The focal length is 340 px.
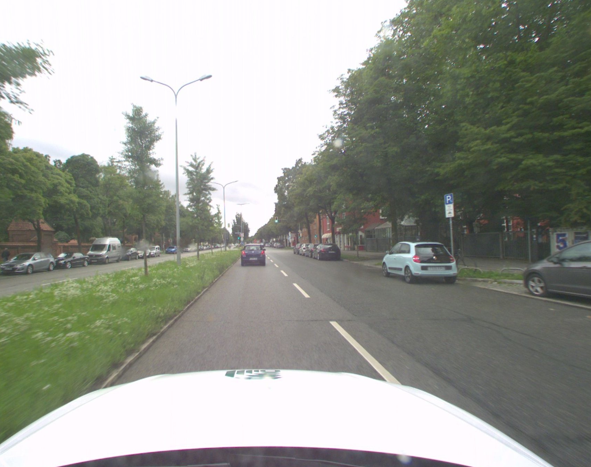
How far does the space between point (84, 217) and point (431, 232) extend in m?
30.7

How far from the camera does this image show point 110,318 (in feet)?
16.1

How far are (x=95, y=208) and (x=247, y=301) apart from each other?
1205 inches

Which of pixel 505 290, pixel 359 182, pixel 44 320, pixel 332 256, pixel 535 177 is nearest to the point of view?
pixel 44 320

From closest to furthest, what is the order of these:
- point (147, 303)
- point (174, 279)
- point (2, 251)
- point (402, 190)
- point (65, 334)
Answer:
1. point (65, 334)
2. point (147, 303)
3. point (174, 279)
4. point (402, 190)
5. point (2, 251)

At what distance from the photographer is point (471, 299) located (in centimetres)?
951

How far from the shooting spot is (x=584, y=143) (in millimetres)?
15164

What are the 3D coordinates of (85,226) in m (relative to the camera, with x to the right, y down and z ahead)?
(-38.77, -1.31, 56.99)

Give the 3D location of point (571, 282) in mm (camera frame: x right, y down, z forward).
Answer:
(6441, 1165, 9034)

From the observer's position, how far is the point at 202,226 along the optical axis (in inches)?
869

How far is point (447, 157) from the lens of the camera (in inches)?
775

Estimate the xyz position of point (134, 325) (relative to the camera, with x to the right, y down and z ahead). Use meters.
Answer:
(-2.47, 1.39, 4.83)

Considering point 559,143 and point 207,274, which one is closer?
point 207,274

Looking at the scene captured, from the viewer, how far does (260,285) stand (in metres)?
12.4

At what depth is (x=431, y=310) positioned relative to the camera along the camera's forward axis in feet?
26.2

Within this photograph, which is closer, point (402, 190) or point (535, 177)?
point (535, 177)

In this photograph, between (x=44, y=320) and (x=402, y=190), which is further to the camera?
(x=402, y=190)

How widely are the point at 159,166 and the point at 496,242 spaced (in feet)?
64.2

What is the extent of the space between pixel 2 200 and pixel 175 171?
45.7 ft

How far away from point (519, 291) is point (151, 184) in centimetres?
1235

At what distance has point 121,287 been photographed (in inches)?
311

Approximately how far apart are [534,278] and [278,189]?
4171cm

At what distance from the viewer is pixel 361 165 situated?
19091mm
